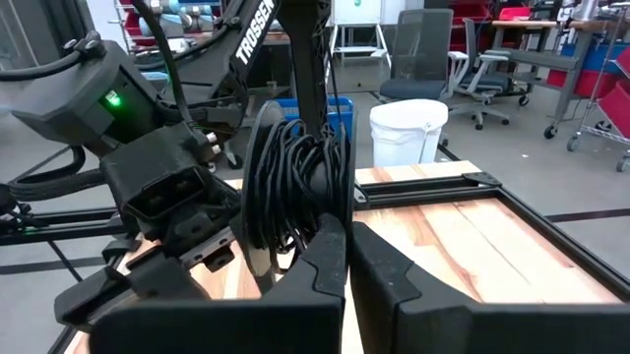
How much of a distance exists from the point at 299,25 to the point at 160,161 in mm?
337

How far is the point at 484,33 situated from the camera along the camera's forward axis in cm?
358.1

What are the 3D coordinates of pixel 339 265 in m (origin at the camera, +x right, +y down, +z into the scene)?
(0.005, 0.020, 0.071)

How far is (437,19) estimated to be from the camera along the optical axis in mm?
2630

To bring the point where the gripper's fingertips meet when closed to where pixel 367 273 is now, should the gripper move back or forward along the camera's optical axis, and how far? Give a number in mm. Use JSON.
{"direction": "back", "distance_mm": 34}

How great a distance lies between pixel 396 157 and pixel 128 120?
1.659m

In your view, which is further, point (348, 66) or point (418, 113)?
point (348, 66)

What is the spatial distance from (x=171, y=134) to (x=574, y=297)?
0.537 m

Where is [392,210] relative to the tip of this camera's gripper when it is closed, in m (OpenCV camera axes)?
(0.140, 0.046, 0.526)

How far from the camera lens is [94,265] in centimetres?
163.7

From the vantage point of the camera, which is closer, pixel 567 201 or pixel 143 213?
pixel 143 213

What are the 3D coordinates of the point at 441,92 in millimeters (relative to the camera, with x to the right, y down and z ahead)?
(997, -684, 2532)

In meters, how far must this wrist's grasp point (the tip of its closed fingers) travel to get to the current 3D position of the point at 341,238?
0.023

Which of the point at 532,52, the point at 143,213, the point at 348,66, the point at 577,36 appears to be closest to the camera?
the point at 143,213

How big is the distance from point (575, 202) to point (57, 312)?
2.574 meters

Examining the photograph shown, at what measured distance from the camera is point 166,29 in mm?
2107

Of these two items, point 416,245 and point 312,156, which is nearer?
point 312,156

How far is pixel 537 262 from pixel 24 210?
0.917m

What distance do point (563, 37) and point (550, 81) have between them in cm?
39.0

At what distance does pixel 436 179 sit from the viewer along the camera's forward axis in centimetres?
70.5

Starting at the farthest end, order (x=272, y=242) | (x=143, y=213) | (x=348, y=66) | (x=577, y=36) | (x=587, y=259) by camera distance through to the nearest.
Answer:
1. (x=348, y=66)
2. (x=577, y=36)
3. (x=587, y=259)
4. (x=143, y=213)
5. (x=272, y=242)

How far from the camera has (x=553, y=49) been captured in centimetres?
312.3

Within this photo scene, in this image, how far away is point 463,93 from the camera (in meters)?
3.355

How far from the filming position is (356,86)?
5009 millimetres

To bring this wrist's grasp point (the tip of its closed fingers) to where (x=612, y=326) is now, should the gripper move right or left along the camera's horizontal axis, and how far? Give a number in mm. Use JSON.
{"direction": "right", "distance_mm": 23}

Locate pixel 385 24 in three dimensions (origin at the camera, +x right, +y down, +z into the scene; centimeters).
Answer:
(97.6, -219.6, 449.6)

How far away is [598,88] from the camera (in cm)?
258.3
